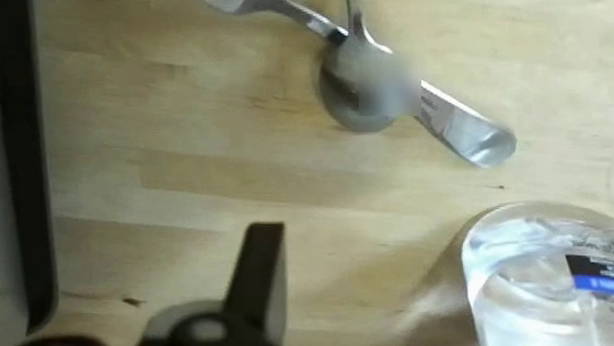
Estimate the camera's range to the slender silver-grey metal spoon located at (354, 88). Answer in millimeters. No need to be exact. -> 331
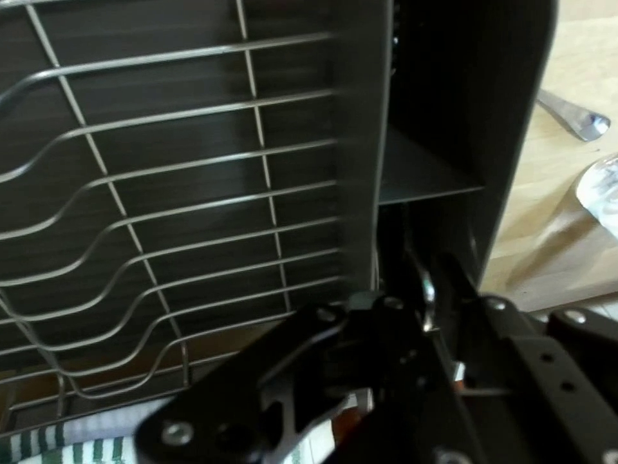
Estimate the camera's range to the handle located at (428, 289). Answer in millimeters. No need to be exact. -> 161
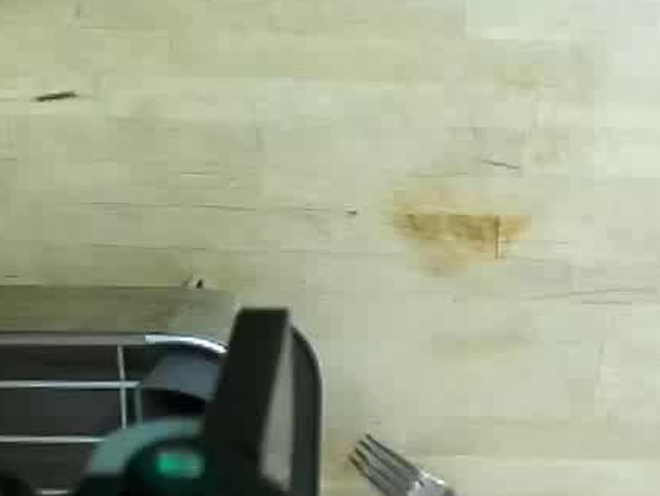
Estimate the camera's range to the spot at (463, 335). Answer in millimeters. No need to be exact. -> 629
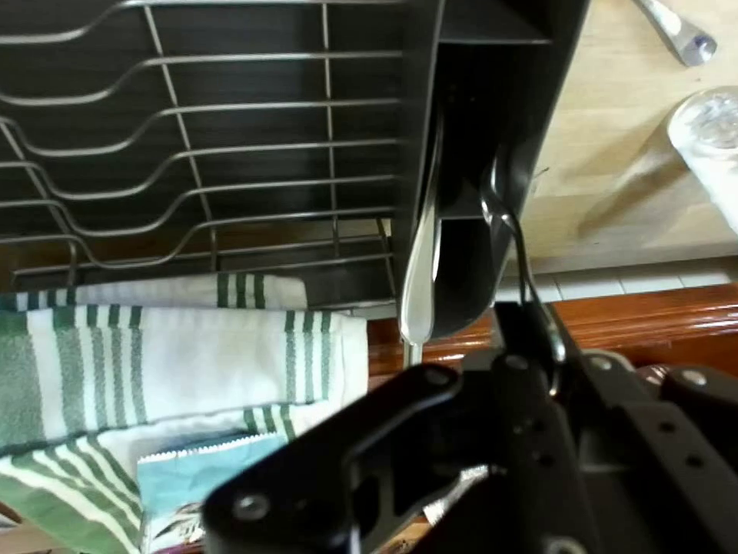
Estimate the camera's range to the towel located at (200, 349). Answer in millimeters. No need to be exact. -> 356
